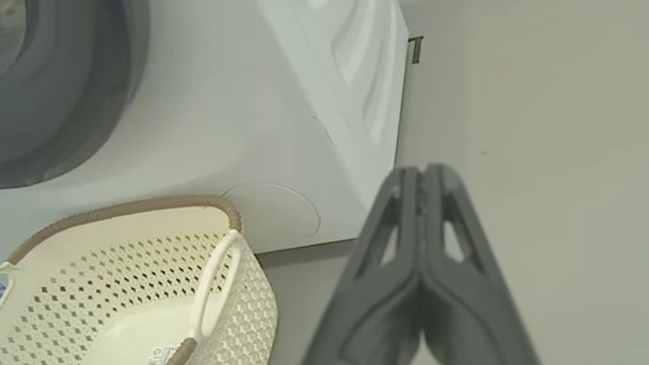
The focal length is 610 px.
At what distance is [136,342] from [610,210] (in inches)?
21.49

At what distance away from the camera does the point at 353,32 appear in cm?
67.9

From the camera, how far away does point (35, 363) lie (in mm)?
716

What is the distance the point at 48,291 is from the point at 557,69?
2.222ft

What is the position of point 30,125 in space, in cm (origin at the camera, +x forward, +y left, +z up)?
(57.9, 25.6, 5.3)

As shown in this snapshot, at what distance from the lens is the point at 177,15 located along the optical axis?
510 mm

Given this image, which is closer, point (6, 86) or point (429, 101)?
point (6, 86)

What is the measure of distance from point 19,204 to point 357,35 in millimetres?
415

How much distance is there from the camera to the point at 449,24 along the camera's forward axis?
38.80 inches

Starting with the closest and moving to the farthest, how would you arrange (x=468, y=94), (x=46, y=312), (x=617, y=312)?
(x=617, y=312) < (x=46, y=312) < (x=468, y=94)

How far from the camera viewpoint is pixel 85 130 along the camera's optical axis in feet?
1.85

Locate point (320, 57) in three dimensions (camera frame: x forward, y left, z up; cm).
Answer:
(58.4, 0.5, 12.0)

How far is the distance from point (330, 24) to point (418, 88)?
1.018ft

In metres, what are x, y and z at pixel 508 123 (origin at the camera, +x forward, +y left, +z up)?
(0.763, -0.236, 0.074)

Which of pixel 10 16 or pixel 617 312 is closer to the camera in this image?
pixel 617 312

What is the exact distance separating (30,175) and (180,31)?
22.0 cm

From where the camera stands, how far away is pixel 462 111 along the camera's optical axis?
818 mm

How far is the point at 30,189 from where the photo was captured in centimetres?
71.1

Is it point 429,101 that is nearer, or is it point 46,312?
point 46,312

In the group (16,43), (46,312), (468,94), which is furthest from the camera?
(468,94)

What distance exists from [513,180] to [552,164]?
49 mm

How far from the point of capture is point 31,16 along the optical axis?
521 mm

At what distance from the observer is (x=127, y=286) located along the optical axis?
76.7cm
